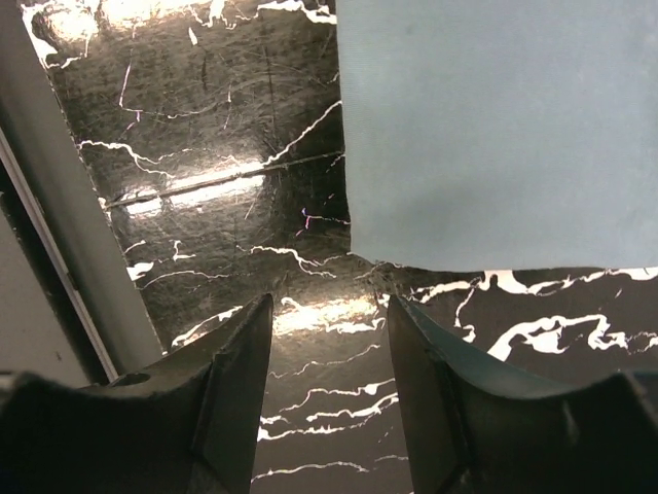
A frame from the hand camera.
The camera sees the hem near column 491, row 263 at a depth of 17.1 cm.
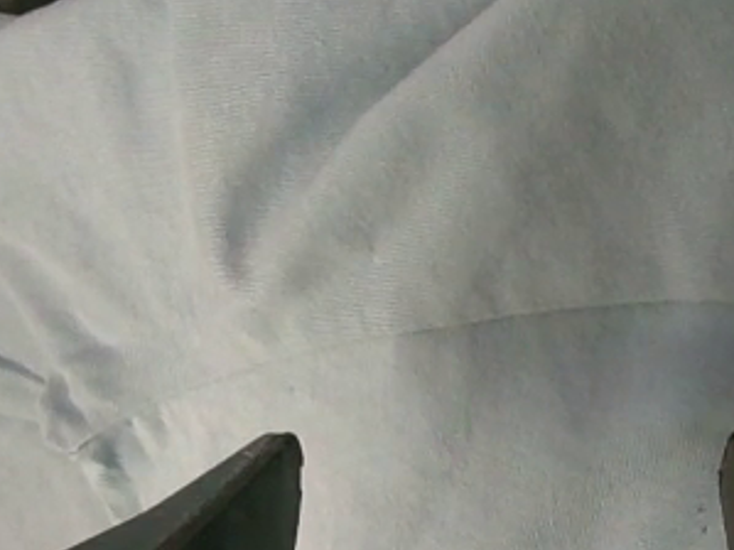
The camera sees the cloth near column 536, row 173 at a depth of 14.8 cm.
